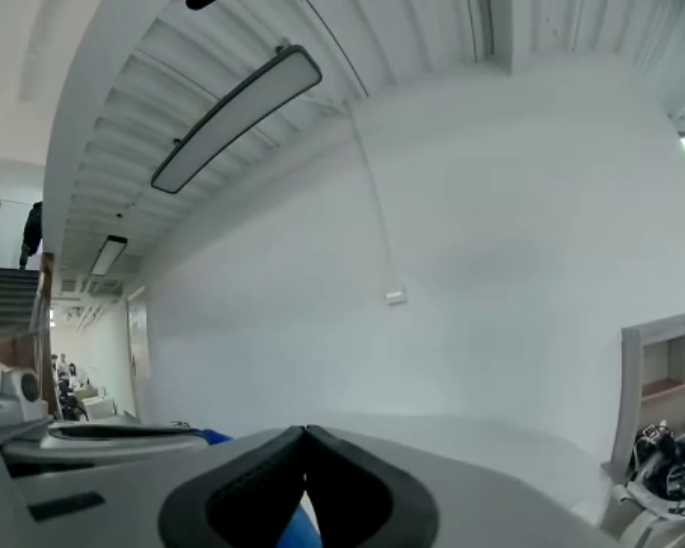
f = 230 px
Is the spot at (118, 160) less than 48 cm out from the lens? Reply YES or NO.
NO
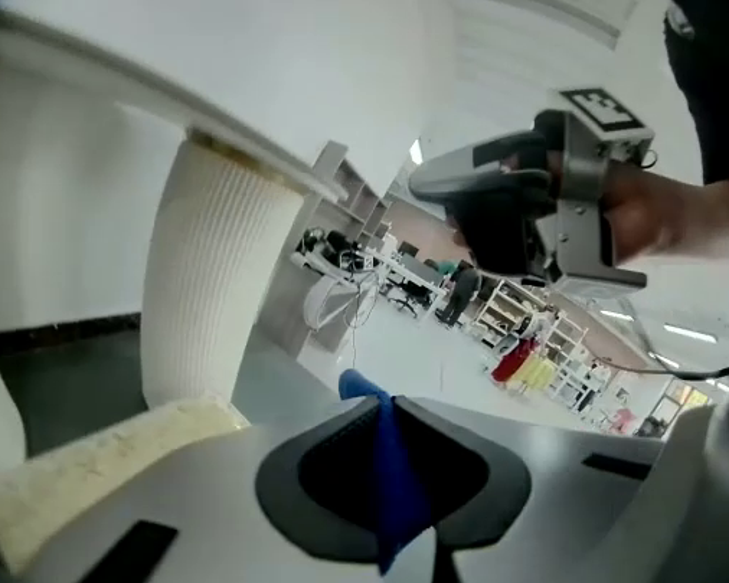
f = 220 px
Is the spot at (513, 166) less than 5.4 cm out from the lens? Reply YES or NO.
NO
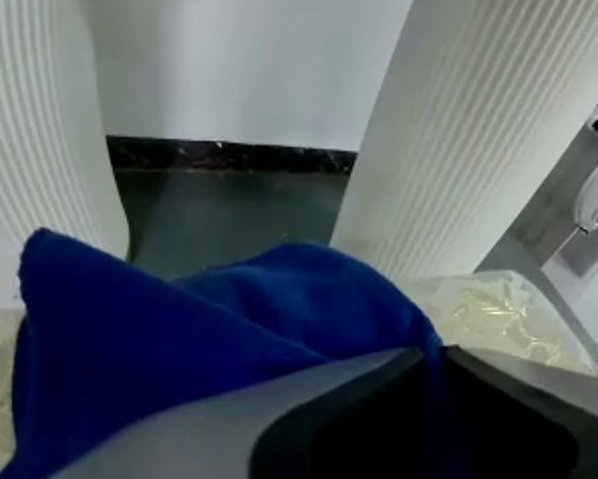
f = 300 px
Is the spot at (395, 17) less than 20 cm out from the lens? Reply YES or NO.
NO
